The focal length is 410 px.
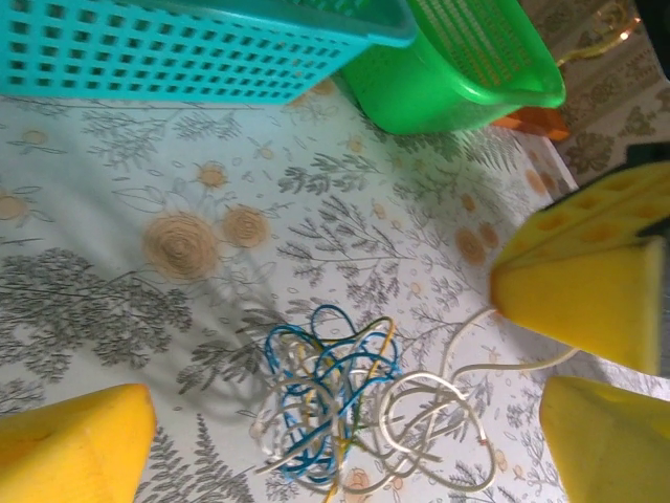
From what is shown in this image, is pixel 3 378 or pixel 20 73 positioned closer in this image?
pixel 3 378

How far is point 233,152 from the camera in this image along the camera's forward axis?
270 millimetres

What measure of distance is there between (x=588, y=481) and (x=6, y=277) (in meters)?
0.215

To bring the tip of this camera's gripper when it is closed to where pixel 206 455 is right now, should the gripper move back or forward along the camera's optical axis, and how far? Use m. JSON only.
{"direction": "forward", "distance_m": 0.093}

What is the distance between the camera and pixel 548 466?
0.311m

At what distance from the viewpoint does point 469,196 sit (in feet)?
1.368

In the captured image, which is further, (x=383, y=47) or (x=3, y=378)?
(x=383, y=47)

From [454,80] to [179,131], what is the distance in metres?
0.189

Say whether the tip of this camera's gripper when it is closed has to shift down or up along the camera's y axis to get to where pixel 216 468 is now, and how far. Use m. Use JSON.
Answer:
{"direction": "down", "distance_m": 0.065}

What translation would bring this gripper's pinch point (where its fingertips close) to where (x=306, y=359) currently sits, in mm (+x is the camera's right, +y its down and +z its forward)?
(-20, 26, 136)

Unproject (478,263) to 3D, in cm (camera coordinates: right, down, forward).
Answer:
(12.9, 1.0, 37.5)

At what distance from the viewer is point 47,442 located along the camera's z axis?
0.067 m

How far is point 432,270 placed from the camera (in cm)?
33.4

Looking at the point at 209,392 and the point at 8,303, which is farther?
the point at 209,392

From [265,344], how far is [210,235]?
0.070 meters

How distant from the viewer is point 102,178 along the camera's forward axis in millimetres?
213

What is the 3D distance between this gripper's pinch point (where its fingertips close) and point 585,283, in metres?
0.065

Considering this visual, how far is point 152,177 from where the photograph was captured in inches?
9.04

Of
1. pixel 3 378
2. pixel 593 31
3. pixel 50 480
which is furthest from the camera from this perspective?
pixel 593 31

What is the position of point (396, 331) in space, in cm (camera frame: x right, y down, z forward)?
(4.0, 5.5, 28.4)

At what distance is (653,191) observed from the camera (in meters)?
0.109

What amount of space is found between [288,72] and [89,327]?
185 mm

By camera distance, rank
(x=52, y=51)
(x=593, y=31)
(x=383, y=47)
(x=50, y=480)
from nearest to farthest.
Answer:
(x=50, y=480) < (x=52, y=51) < (x=383, y=47) < (x=593, y=31)

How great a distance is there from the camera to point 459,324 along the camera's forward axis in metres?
0.323

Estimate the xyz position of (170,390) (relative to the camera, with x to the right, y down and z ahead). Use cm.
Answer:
(-7.9, 6.5, 18.9)

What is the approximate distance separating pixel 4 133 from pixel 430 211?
30.0 centimetres

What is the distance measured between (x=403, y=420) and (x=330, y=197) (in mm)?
161
